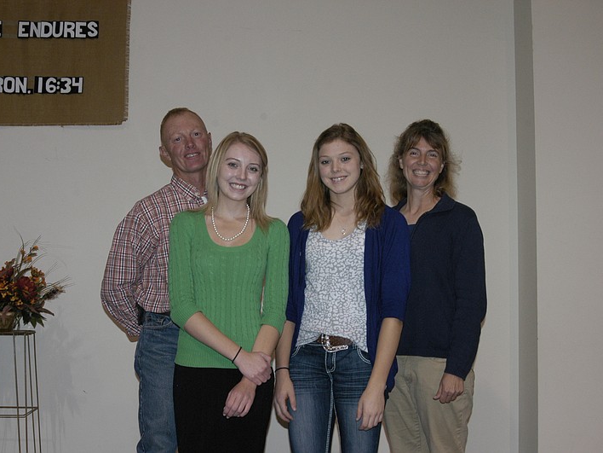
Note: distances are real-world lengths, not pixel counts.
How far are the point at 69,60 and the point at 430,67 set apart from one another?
6.73 feet

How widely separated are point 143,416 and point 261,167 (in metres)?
1.09

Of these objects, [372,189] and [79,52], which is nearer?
[372,189]

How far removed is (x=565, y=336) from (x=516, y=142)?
109cm

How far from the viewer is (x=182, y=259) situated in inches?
74.6

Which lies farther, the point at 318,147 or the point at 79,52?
the point at 79,52

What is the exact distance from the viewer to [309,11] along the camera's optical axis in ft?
11.0

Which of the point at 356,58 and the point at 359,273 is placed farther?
the point at 356,58

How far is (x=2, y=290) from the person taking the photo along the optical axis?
113 inches

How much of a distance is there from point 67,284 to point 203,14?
171 cm

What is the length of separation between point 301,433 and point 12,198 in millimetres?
2323

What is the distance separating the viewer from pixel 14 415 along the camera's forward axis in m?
2.89

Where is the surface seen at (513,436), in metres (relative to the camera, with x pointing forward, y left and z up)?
(3.24, -1.17, -1.16)

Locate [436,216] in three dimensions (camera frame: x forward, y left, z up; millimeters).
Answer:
(2288, -526, 40)

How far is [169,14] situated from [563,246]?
2482 mm

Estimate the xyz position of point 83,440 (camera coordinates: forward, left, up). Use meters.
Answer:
(3.26, 1.21, -1.19)

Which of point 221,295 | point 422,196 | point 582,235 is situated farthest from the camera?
point 582,235

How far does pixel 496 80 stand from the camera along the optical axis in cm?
333

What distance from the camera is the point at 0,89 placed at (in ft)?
10.9

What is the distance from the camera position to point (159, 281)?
7.68 ft

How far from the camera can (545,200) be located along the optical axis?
3.01 meters

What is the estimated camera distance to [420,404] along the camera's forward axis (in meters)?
2.19

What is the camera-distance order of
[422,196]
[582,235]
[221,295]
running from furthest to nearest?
[582,235] > [422,196] > [221,295]
